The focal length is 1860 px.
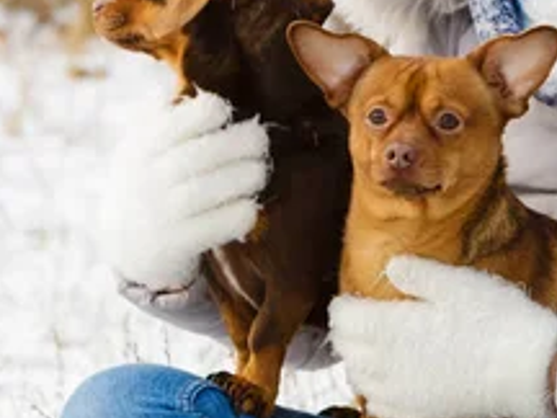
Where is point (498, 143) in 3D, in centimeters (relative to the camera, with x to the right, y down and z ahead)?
(37, -11, 311)

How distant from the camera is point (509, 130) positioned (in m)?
3.62

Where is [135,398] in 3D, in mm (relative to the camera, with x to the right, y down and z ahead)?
(-241, 320, 3193)

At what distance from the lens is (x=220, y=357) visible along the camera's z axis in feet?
17.4

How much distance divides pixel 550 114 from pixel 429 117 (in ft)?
2.00

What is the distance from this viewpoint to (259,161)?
3.24 m

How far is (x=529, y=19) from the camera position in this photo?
136 inches

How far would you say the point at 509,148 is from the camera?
142 inches

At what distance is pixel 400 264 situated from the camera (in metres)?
3.06

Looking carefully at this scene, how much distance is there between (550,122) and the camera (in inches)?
139

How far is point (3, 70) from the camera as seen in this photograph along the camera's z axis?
10.2m

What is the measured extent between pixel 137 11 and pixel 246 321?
1.93ft

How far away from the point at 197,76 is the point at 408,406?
0.73 metres

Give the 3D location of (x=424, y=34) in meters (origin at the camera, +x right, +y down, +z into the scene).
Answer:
(0.29, -0.35, 3.70)

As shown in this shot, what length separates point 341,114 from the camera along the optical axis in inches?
134
